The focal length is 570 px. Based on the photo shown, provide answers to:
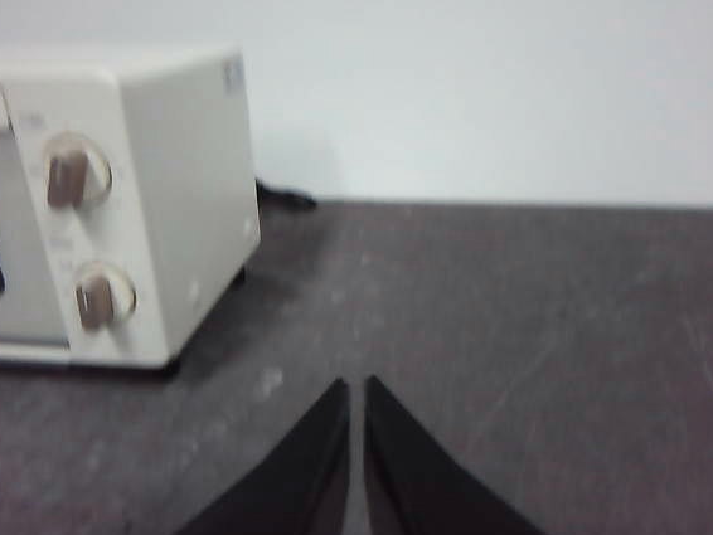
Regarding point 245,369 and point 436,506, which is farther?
point 245,369

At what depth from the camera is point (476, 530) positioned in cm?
6.9

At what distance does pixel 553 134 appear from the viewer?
681mm

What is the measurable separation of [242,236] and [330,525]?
39.8 cm

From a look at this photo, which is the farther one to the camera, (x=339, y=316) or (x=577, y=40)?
(x=577, y=40)

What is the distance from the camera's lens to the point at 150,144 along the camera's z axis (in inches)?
12.24

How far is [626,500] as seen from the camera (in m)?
0.29

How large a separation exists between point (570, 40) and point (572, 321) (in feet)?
1.16

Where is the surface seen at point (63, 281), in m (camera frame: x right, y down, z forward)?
(-0.171, 0.008, 0.332)

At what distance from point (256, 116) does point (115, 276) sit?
42.7cm

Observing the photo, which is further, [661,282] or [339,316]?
[661,282]

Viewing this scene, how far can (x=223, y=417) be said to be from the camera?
1.151 feet

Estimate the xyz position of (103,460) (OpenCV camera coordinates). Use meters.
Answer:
(-0.140, 0.107, 0.318)

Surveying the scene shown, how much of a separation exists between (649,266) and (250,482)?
0.55m

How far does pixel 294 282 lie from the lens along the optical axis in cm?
51.8

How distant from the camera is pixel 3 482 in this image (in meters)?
0.30

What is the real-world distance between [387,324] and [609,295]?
200mm

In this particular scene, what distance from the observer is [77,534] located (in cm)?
27.4

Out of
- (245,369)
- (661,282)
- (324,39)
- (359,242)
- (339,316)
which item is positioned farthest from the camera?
(324,39)

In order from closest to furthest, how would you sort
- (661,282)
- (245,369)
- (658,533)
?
(658,533) < (245,369) < (661,282)

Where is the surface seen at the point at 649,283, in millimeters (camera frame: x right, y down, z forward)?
(264, 15, 516)

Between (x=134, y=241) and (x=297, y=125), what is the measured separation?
1.397 ft

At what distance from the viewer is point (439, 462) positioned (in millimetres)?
85
